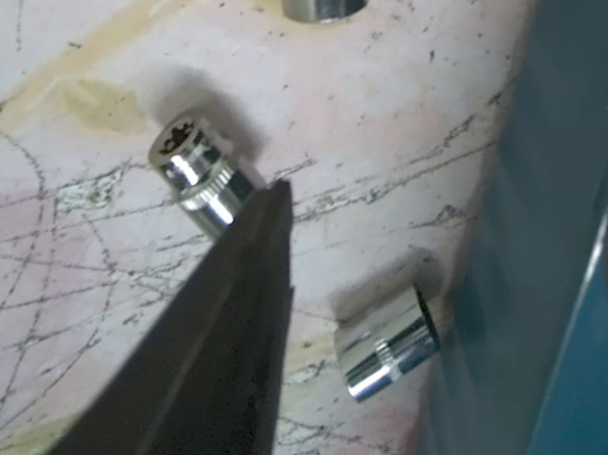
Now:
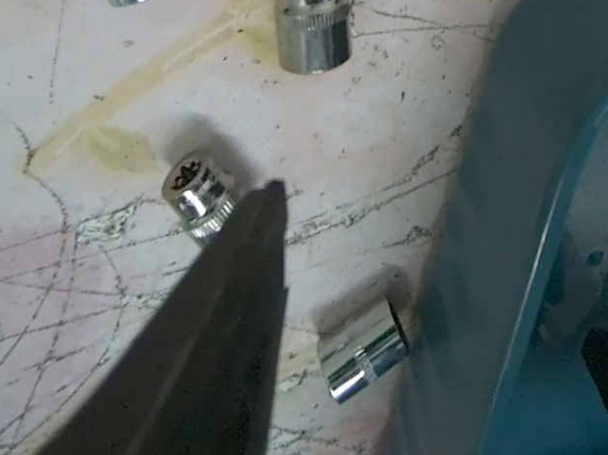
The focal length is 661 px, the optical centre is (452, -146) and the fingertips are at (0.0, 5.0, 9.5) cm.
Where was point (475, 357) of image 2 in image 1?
[516, 354]
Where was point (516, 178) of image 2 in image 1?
[567, 153]
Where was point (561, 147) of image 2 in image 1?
out of view
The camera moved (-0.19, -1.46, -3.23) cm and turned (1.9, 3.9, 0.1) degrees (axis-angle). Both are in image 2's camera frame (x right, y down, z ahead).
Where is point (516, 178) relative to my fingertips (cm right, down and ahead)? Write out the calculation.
Match in image 1: (567, 153)
Lens distortion: small
Without the rotation = (567, 153) rotated by (-1.9, -3.9, -0.1) degrees = (523, 177)
Parallax in x = 523 - 516 = 7 px, too small to triangulate
Estimated depth ~ 17.4 cm
Right of the camera ~ 1.7 cm
Down from the camera ~ 8.0 cm
From the fingertips = (right, down, depth) - fingertips = (1.7, 8.0, 17.4) - (0.0, 5.0, 9.5) = (1.7, 3.0, 7.9) cm
Between the fingers? no
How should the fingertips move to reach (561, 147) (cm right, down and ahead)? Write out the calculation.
Match in image 1: out of view, so can't triangulate
Estimated depth ~ 15.5 cm
Right of the camera ~ 2.6 cm
Down from the camera ~ 6.4 cm
From the fingertips = (right, down, depth) - fingertips = (2.6, 6.4, 15.5) - (0.0, 5.0, 9.5) = (2.6, 1.4, 6.0) cm
Between the fingers? no
